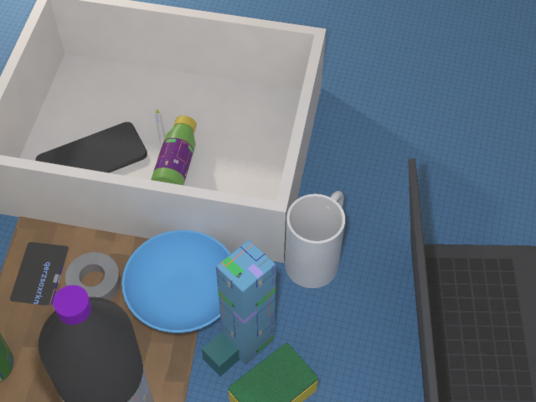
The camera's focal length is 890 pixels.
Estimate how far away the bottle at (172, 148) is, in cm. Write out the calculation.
Real span ~ 4.2 cm
Edges: (161, 145), (192, 155)
Span in the image = sqrt((192 - 161)**2 + (155 - 145)**2) = 33 px
Depth = focal length * real span / span in the image = 890 * 4.2 / 33 = 113.3 cm
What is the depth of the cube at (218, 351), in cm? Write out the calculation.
Real span ~ 4.2 cm
Edges: (208, 341), (232, 365)
Span in the image = sqrt((232 - 208)**2 + (365 - 341)**2) = 34 px
Depth = focal length * real span / span in the image = 890 * 4.2 / 34 = 109.9 cm
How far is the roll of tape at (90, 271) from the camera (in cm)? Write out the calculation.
Real span ~ 6.8 cm
Edges: (71, 262), (119, 287)
Span in the image = sqrt((119 - 71)**2 + (287 - 262)**2) = 54 px
Depth = focal length * real span / span in the image = 890 * 6.8 / 54 = 112.1 cm
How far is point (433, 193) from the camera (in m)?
1.197
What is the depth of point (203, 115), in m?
1.265
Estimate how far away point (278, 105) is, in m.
1.275
